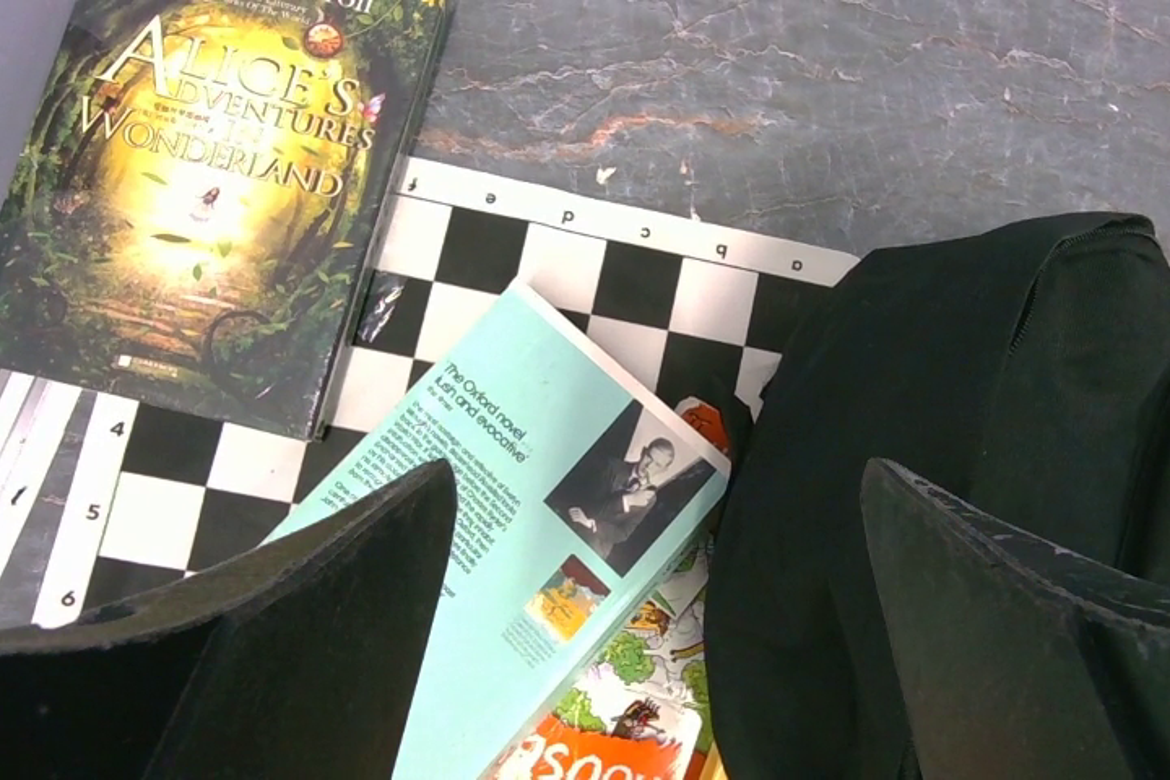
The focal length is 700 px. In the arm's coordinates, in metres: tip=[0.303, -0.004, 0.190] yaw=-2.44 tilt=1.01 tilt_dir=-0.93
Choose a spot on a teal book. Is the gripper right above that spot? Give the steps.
Teal book: pixel (592, 480)
Spot straight below the gripper: (628, 480)
Error right in the picture ≈ -0.014 m
Error up in the picture ≈ 0.000 m
Picture right, in the arm's axes = (cos(yaw), sin(yaw)) = (cos(-2.44), sin(-2.44)) = (-0.764, -0.645)
Picture up, in the arm's axes = (-sin(yaw), cos(yaw)) = (0.645, -0.764)
Move = error right × picture right + error up × picture up = -0.014 × (-0.764, -0.645) + 0.000 × (0.645, -0.764) = (0.011, 0.009) m
Target = tip + move = (0.303, -0.004) + (0.011, 0.009) = (0.314, 0.005) m
Length of the move = √(0.011² + 0.009²) = 0.014 m
Lined up (within 0.02 m)? 0.014 < 0.02, so yes
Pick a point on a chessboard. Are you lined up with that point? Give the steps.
Chessboard: pixel (127, 491)
Spot straight below the gripper: (628, 480)
Error right in the picture ≈ -0.216 m
Error up in the picture ≈ -0.003 m
Picture right, in the arm's axes = (cos(yaw), sin(yaw)) = (cos(-2.44), sin(-2.44)) = (-0.764, -0.645)
Picture up, in the arm's axes = (-sin(yaw), cos(yaw)) = (0.645, -0.764)
Move = error right × picture right + error up × picture up = -0.216 × (-0.764, -0.645) + (-0.003) × (0.645, -0.764) = (0.163, 0.142) m
Target = tip + move = (0.303, -0.004) + (0.163, 0.142) = (0.466, 0.138) m
Length of the move = √(0.163² + 0.142²) = 0.216 m
Lined up (within 0.02 m)? 0.216 ≥ 0.02, so no
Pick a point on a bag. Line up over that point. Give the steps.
Bag: pixel (1065, 398)
Spot straight below the gripper: (628, 480)
Error right in the picture ≈ 0.182 m
Error up in the picture ≈ 0.032 m
Picture right, in the arm's axes = (cos(yaw), sin(yaw)) = (cos(-2.44), sin(-2.44)) = (-0.764, -0.645)
Picture up, in the arm's axes = (-sin(yaw), cos(yaw)) = (0.645, -0.764)
Move = error right × picture right + error up × picture up = 0.182 × (-0.764, -0.645) + 0.032 × (0.645, -0.764) = (-0.118, -0.142) m
Target = tip + move = (0.303, -0.004) + (-0.118, -0.142) = (0.185, -0.146) m
Length of the move = √((-0.118)² + (-0.142)²) = 0.185 m
Lined up already (within 0.02 m)? 0.185 ≥ 0.02, so no
